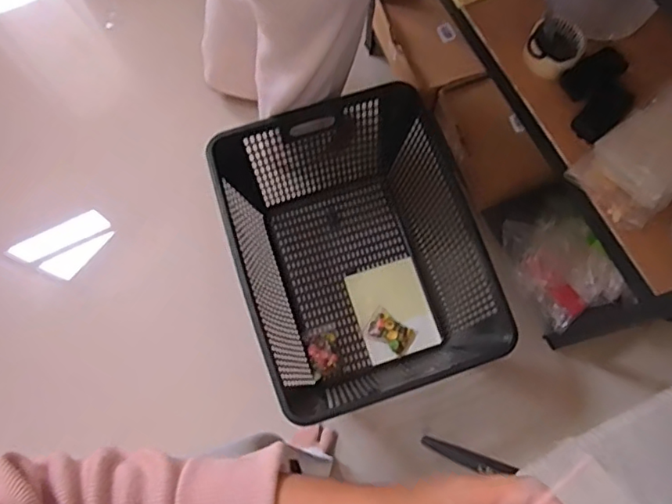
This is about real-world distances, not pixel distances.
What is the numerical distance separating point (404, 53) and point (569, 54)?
17.80 inches

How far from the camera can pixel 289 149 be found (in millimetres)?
1202

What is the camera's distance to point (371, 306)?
130.5 centimetres

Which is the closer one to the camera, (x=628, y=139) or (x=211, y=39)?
(x=628, y=139)

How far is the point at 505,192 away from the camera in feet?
3.959

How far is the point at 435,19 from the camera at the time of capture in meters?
1.287

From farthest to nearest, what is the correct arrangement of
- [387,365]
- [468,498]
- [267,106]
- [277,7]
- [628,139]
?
1. [387,365]
2. [267,106]
3. [628,139]
4. [277,7]
5. [468,498]

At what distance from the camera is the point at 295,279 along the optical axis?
4.407 feet

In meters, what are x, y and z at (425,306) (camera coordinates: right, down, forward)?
(0.209, 0.126, 1.289)

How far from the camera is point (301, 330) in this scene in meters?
1.264

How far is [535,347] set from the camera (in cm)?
145.6

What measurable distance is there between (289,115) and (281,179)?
0.221 m

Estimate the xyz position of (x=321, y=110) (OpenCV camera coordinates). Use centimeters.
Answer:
(-2.9, -28.3, 112.0)

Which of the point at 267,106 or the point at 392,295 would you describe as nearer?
the point at 267,106

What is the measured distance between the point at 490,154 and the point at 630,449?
0.818m

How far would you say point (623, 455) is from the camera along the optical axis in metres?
0.483

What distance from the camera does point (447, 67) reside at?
1.252 meters

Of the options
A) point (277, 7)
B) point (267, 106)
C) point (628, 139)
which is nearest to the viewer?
point (277, 7)

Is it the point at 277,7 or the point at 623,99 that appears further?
the point at 623,99

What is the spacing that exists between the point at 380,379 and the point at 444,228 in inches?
14.31

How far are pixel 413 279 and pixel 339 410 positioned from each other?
1.467 feet

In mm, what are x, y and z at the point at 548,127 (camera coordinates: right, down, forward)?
(345, -201, 896)

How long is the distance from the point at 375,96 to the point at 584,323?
644mm
